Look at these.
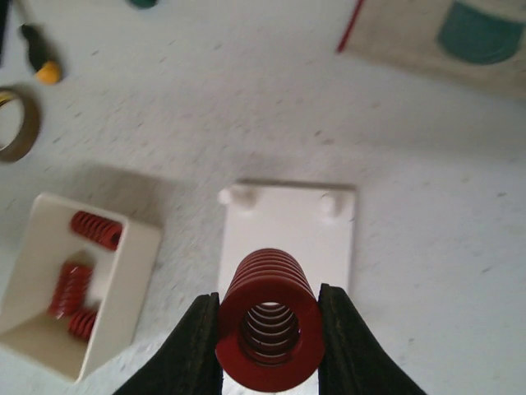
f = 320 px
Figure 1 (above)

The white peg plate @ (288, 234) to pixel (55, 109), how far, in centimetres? 34.1
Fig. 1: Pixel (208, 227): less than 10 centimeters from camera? no
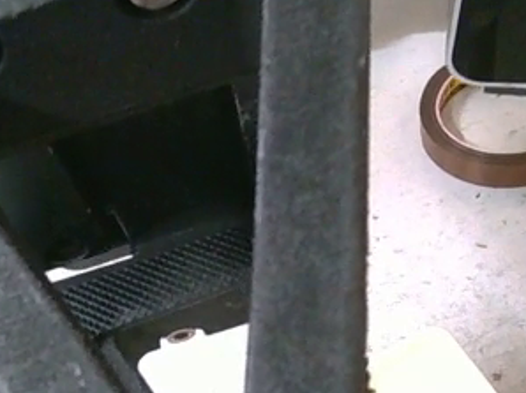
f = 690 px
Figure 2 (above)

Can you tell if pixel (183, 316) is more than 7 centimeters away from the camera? yes
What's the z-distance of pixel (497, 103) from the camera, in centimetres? 44.6
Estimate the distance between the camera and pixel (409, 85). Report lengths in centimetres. 47.1
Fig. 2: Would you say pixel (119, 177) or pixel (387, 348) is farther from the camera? pixel (387, 348)
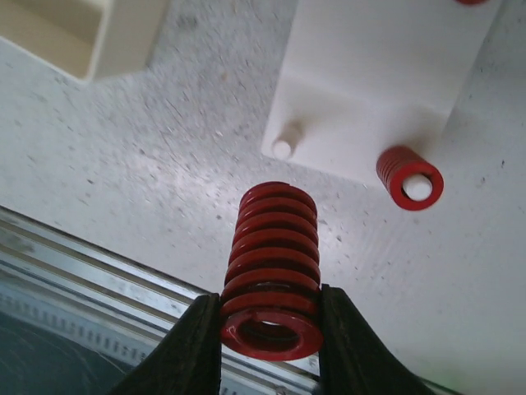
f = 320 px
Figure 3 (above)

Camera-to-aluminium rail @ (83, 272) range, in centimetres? 32.8
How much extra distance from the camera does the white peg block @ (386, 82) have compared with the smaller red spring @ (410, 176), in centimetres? 3.5
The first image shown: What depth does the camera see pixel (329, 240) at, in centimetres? 29.9
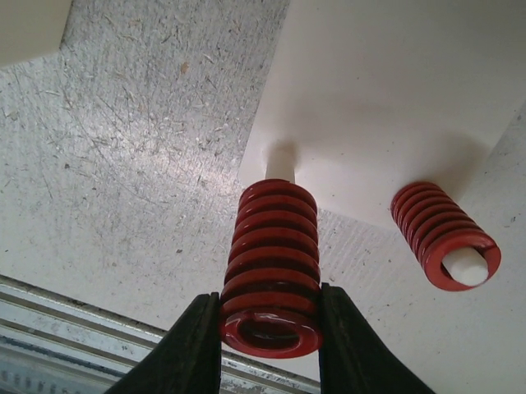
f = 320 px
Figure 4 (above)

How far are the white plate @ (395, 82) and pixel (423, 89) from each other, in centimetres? 1.4
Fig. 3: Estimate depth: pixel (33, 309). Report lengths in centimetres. 35.6
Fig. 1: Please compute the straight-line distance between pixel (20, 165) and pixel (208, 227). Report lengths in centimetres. 27.3
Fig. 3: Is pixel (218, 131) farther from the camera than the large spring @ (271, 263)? yes
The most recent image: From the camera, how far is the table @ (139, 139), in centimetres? 18.4
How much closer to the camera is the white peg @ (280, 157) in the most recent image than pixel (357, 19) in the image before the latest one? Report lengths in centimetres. 4.3
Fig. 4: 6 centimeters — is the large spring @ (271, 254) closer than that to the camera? no
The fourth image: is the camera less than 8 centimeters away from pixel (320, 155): no
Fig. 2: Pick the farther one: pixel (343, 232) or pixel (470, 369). pixel (470, 369)
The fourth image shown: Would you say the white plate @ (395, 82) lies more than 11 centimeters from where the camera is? yes
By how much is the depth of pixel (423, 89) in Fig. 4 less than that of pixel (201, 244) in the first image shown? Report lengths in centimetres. 17.9
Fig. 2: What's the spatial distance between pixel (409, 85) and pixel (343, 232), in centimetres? 42.1
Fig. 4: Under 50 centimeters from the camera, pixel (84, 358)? yes
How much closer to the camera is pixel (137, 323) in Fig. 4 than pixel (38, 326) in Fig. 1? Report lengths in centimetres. 6.8
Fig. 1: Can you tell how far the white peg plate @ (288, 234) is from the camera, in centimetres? 30.9
